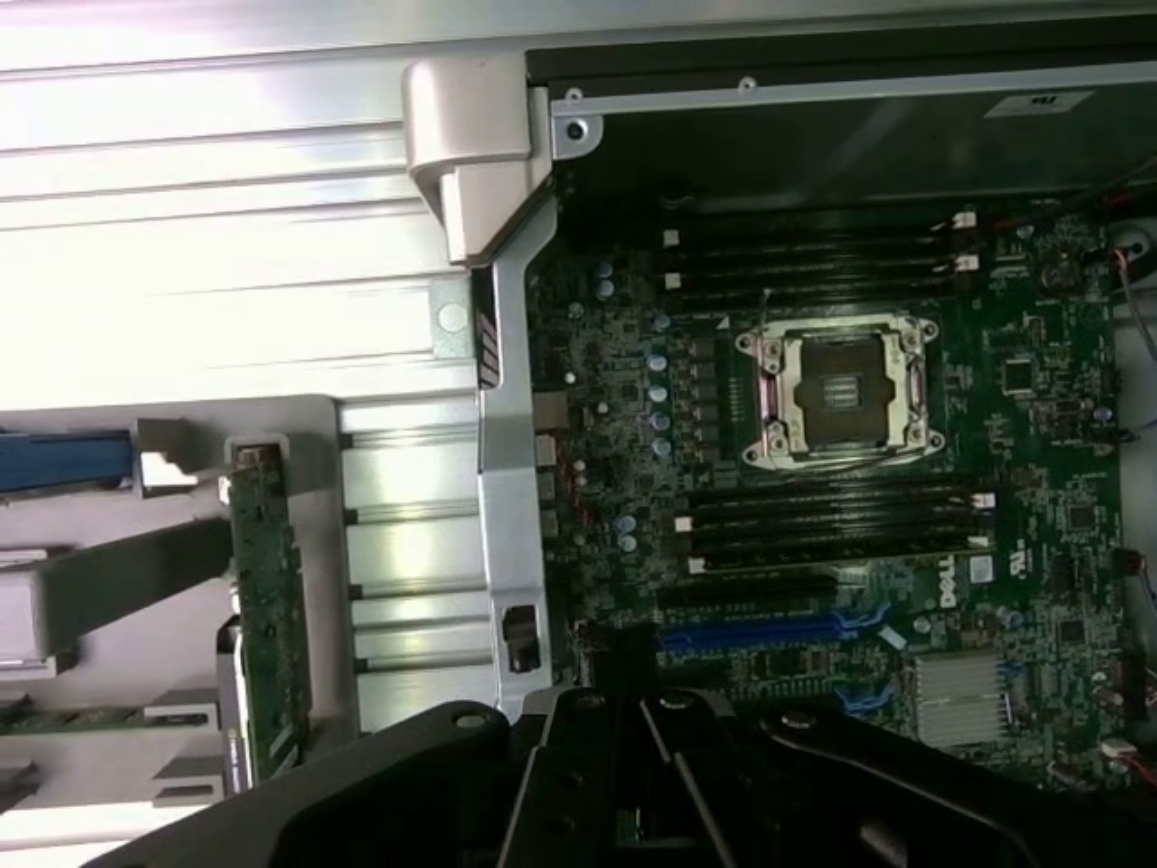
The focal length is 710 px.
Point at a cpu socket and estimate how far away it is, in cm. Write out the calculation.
Location: (841, 393)
Endpoints: (758, 397), (925, 386)
Apparent size = √((925 − 758)² + (397 − 386)²) = 167 px
True size ≈ 8.4 cm
Distance = focal length × true size ÷ apparent size = 710 × 8.4 ÷ 167 = 35.7 cm
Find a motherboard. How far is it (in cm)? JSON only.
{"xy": [825, 442], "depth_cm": 35.1}
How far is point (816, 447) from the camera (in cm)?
35.1
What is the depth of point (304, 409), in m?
0.363
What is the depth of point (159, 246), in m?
0.365
